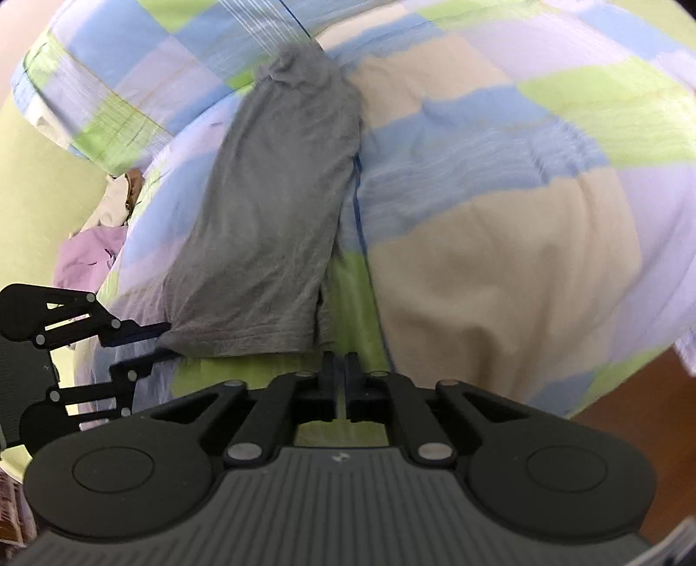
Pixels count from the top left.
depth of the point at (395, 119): 7.8 inches.
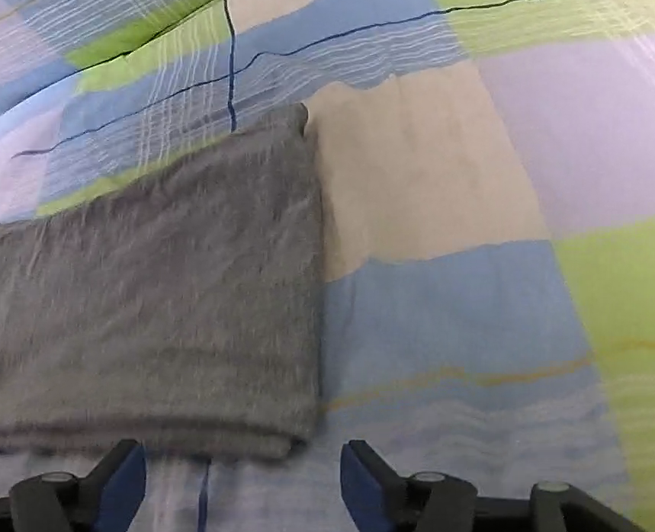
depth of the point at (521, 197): 10.0 inches.
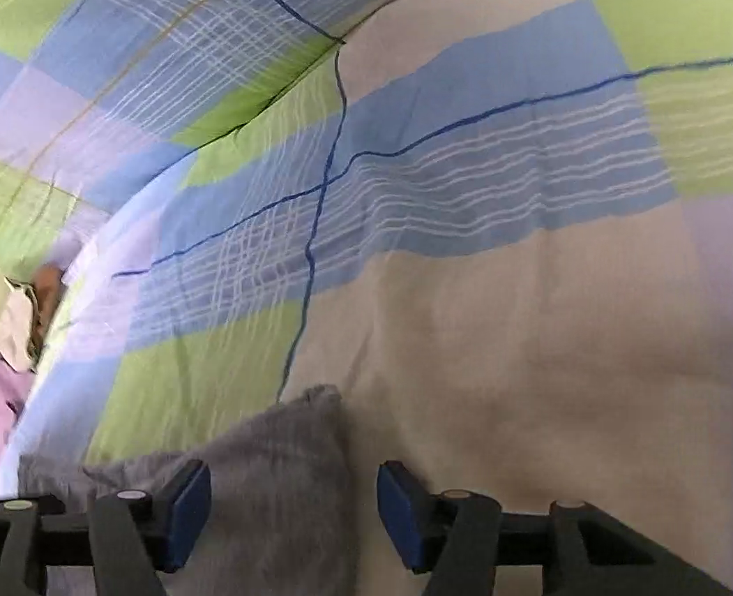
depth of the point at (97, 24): 11.8 inches.
